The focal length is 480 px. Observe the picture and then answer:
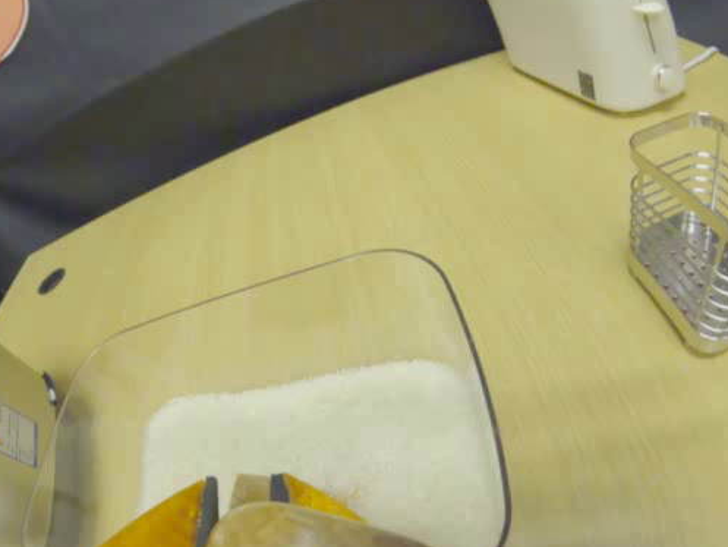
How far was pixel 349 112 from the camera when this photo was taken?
628 mm

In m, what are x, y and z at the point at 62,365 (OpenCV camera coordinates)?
(-0.311, 0.107, 0.425)

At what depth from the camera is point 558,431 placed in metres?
0.23

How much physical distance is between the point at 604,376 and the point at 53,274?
69.4 cm

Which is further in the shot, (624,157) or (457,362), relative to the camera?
(624,157)

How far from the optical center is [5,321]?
55.6 cm

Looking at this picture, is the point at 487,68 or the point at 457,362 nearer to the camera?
the point at 457,362

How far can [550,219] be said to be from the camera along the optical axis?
35.3cm

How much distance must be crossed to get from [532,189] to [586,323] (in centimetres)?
15.5

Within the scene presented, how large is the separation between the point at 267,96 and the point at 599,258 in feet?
1.68

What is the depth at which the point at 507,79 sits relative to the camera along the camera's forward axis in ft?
1.82

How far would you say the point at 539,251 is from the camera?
33.4 cm

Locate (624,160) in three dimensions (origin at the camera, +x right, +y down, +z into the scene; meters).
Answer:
(0.239, -0.115, 0.376)

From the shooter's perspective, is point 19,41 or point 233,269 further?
point 19,41

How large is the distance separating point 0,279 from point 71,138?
1.467ft

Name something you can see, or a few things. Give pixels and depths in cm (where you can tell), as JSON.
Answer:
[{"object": "wire chopstick holder", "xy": [715, 230]}, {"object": "white toaster", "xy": [583, 25], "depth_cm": 35.9}, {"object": "wooden table", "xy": [595, 480], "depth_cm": 20.4}]

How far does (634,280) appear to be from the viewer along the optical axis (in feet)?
0.94

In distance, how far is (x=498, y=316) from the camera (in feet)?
0.99
